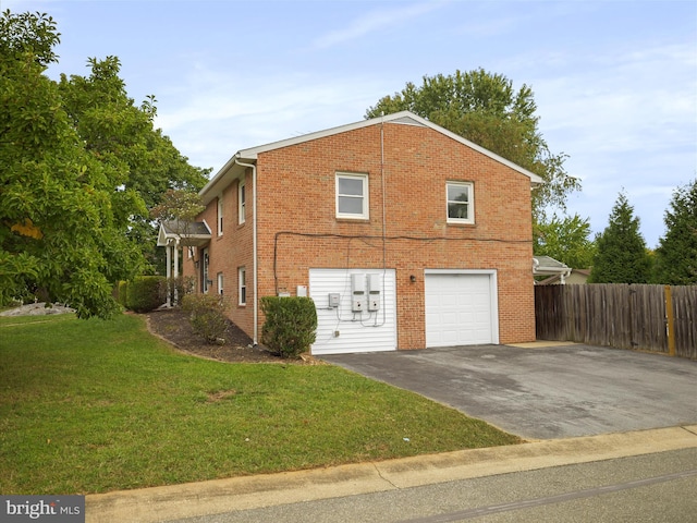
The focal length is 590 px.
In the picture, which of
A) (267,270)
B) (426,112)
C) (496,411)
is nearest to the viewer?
(496,411)

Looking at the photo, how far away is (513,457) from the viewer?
278 inches

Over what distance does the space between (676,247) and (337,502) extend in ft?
56.5

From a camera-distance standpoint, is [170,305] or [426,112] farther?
[426,112]

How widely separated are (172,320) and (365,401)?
33.8ft

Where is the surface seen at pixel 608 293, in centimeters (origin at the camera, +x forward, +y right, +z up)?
(1628, 721, -89)

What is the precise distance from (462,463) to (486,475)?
45 cm

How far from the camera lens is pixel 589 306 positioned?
16.9 metres

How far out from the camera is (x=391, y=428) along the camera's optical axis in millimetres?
7684

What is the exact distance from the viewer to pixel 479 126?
1244 inches

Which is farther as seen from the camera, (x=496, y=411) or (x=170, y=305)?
(x=170, y=305)

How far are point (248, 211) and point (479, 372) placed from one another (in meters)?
7.18

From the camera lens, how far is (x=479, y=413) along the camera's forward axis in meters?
8.76

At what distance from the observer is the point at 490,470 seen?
657 cm

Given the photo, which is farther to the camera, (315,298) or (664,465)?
(315,298)

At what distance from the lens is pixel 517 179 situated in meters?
17.6

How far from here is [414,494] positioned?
18.9 ft

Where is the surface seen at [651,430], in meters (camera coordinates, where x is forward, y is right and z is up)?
(8.20, 4.24, -2.37)

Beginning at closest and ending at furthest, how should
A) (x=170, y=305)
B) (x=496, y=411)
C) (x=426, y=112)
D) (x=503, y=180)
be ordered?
(x=496, y=411), (x=503, y=180), (x=170, y=305), (x=426, y=112)

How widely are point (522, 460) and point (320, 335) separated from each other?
330 inches

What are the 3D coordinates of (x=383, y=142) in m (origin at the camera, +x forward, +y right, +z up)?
(15.97, 0.96, 3.25)

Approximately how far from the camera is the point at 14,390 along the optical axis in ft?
30.0

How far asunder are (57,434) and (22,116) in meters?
3.82
